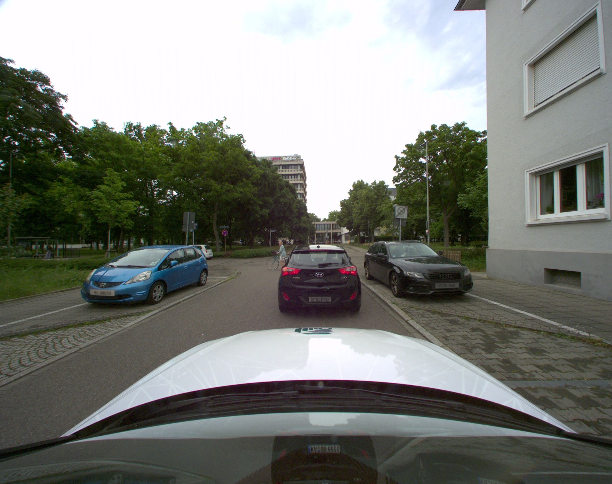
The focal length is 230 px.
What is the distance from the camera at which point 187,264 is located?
7.53 metres

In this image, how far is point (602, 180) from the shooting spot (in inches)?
195

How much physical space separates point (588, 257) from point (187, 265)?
10.6 m

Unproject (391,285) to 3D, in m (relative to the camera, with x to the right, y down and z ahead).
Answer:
(2.21, 1.20, 6.21)

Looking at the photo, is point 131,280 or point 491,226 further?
point 491,226

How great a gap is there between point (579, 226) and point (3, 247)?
16.6 metres

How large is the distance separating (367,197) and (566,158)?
127 feet

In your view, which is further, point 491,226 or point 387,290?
point 491,226

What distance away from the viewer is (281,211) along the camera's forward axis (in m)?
29.3

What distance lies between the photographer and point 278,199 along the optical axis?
28814 mm

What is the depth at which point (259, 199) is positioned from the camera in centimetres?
2828

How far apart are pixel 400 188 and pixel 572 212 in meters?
20.8

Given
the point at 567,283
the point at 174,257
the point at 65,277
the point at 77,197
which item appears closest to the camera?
the point at 567,283

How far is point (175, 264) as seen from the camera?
6.70 m

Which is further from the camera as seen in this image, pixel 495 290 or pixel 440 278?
pixel 495 290

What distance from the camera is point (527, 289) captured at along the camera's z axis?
20.0 ft

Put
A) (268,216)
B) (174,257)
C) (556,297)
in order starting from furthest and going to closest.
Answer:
(268,216), (174,257), (556,297)

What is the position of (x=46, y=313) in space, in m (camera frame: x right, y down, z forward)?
(-5.90, 1.61, 5.12)

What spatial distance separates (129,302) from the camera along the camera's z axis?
5573 millimetres

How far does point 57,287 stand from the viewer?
7362 millimetres

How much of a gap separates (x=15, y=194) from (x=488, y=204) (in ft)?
51.3

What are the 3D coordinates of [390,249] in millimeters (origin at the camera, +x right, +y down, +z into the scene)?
(2791, 317, 7939)

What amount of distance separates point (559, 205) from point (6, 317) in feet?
45.9
